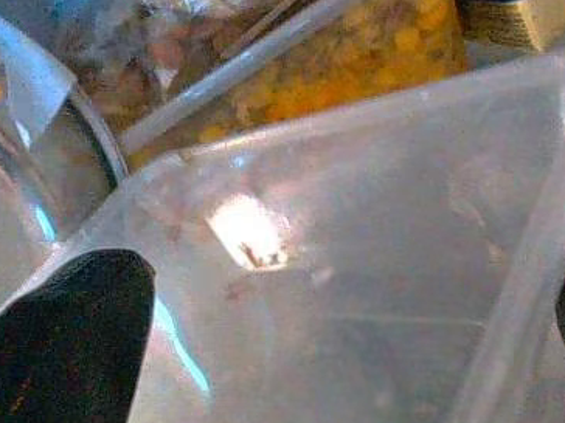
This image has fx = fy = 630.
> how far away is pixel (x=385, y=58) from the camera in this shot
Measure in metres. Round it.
~0.23 m
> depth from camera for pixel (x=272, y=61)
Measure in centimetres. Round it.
~23 cm
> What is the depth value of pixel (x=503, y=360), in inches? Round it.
~4 in
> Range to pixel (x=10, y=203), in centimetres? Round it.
~21 cm
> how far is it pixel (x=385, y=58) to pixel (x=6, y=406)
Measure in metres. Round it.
~0.20 m
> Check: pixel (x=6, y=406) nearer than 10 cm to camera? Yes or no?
yes
